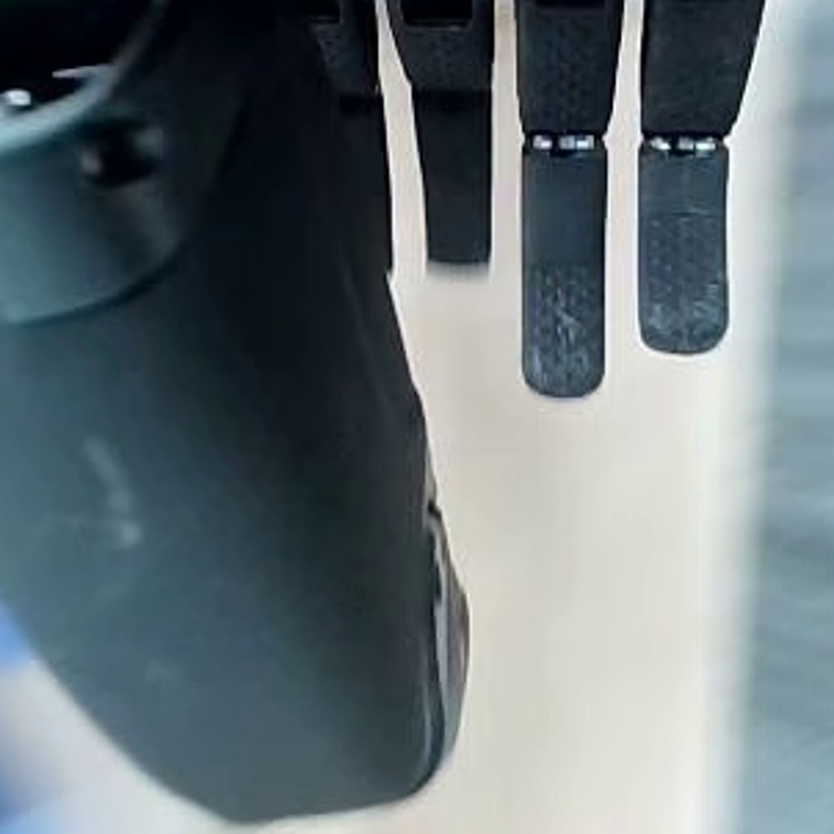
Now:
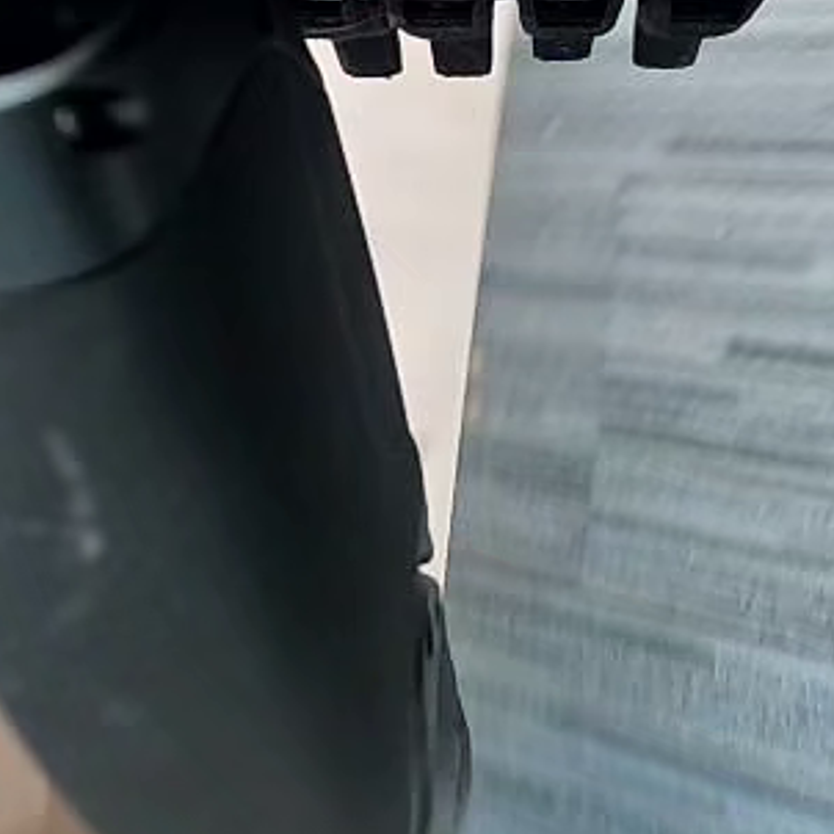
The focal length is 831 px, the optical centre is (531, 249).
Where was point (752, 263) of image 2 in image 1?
out of view
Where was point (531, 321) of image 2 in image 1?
[817, 386]
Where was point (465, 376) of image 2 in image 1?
[752, 443]
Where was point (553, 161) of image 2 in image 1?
[827, 221]
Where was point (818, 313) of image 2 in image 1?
out of view
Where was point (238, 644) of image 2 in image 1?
on the gripper
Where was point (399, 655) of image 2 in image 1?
on the gripper
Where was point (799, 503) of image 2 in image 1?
out of view
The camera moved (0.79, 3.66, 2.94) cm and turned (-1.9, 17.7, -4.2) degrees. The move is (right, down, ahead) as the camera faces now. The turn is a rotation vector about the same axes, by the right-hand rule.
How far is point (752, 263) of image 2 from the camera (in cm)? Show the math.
Same point in image 1: out of view, so can't triangulate
Estimated depth ≈ 60.8 cm
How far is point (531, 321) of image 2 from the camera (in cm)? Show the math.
Same point in image 1: (817, 386)
Lens distortion: small
Corrected for the turn = (817, 386) rotated by (1.9, -17.7, 4.2) degrees = (540, 361)
Parallax in y = 361 − 321 = 40 px
Pixels from centre = 361 − 249 = 112 px
Depth = (focal length × move down − pixels from centre × move ahead) ÷ parallax = (831 × 3.66 − 112 × 2.94) ÷ 40 = (3041.46 − 329.28) ÷ 40 = 2712.18 ÷ 40 = 67.8 cm
